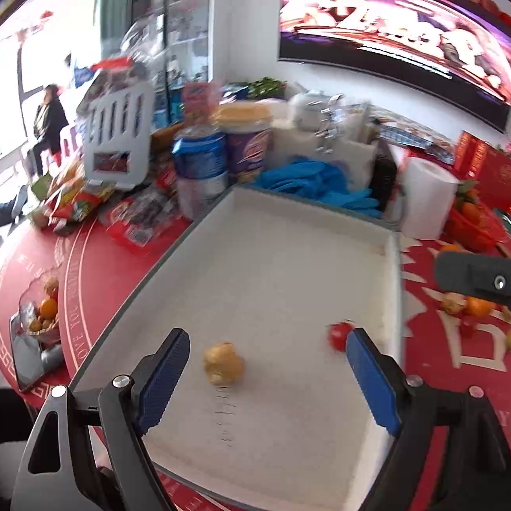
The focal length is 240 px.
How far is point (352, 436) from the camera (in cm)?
13.3
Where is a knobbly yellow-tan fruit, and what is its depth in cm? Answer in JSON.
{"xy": [224, 364], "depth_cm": 15.0}
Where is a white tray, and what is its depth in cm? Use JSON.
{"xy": [273, 252], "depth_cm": 25.9}
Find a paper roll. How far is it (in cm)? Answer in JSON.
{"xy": [427, 199], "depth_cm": 25.6}
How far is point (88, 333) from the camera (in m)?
0.179
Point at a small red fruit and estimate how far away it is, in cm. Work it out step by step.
Location: (339, 336)
Edges: (332, 349), (344, 320)
Apparent size = sqrt((344 - 332)**2 + (349 - 320)**2) = 31 px
Actual size ~ 2.4 cm
Depth = focal length * actual size / apparent size = 240 * 2.4 / 31 = 18.6 cm
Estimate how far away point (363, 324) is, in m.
0.201
